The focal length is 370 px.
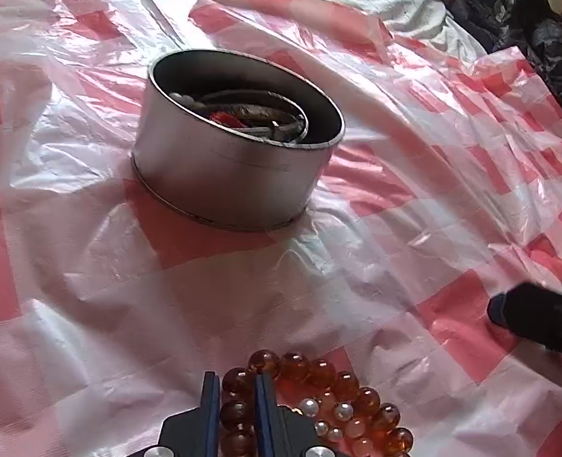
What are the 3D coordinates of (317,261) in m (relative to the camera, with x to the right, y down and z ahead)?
(0.017, 0.015, 0.171)

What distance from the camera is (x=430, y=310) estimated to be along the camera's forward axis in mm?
179

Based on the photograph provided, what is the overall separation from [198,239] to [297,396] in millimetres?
75

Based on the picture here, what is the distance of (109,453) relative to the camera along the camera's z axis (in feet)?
0.293

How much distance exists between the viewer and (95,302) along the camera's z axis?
11.8 cm

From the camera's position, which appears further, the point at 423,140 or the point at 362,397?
the point at 423,140

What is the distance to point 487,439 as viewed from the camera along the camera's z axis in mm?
135

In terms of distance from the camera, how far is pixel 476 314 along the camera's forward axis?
0.187 m

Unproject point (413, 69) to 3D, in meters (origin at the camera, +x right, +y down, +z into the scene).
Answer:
(0.195, -0.233, 0.483)

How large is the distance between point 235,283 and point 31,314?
0.260 ft

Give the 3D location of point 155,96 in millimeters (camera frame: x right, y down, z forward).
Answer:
(-49, -56, 142)

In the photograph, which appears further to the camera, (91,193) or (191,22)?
(191,22)

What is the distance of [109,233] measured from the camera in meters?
0.137

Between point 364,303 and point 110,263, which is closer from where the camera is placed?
point 110,263

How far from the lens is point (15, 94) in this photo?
15.5 cm

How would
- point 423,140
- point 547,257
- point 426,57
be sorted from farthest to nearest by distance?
1. point 426,57
2. point 547,257
3. point 423,140

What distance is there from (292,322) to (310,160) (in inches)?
2.62

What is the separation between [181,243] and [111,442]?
0.082m

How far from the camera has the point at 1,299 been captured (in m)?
0.104

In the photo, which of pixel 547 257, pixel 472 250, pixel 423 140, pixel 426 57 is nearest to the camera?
pixel 472 250

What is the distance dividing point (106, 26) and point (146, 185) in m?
0.198

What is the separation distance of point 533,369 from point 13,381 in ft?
0.811

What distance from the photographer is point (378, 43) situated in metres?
0.477
